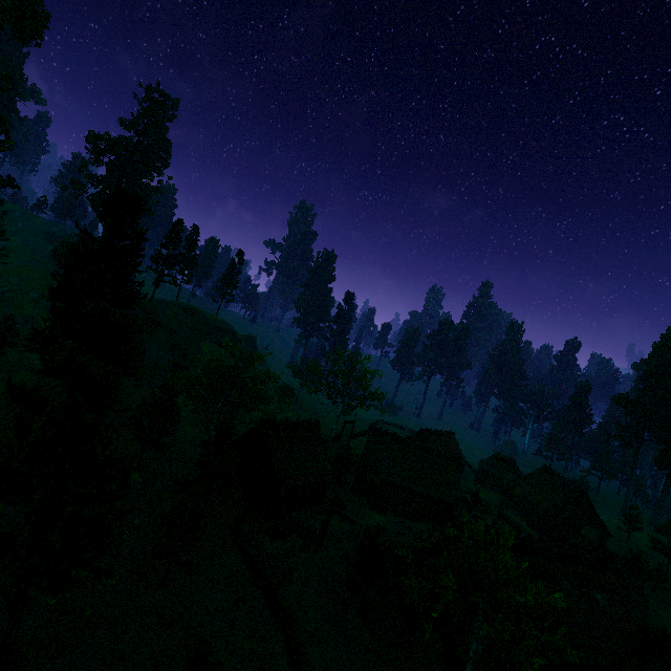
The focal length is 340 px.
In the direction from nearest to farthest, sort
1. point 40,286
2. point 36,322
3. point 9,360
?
point 9,360, point 36,322, point 40,286

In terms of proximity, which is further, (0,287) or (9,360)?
(0,287)

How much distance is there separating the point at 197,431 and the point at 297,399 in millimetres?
30345

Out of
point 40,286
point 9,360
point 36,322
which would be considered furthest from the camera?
point 40,286

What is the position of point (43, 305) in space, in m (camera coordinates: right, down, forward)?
(-44.63, -4.57, 51.28)

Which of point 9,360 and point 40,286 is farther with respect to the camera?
point 40,286

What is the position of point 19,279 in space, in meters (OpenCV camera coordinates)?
(-51.11, -9.07, 54.25)

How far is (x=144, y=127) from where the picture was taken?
222ft

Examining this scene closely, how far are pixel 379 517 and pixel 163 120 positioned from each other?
86925 millimetres

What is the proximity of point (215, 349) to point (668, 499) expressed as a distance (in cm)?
10228

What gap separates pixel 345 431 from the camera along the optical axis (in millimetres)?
68625

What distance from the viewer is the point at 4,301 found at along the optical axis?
1939 inches

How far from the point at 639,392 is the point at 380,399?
6282cm

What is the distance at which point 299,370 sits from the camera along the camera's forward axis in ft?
242

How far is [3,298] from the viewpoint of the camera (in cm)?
4962

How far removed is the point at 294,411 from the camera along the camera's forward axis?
224 feet

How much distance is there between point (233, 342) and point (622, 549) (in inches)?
2969

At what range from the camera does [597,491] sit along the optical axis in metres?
74.8

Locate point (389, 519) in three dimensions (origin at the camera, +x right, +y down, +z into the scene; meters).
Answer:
(6.19, 21.08, 38.44)

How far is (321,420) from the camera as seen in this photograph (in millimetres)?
69125

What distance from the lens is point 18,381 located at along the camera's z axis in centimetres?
3772

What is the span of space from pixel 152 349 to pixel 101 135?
134ft
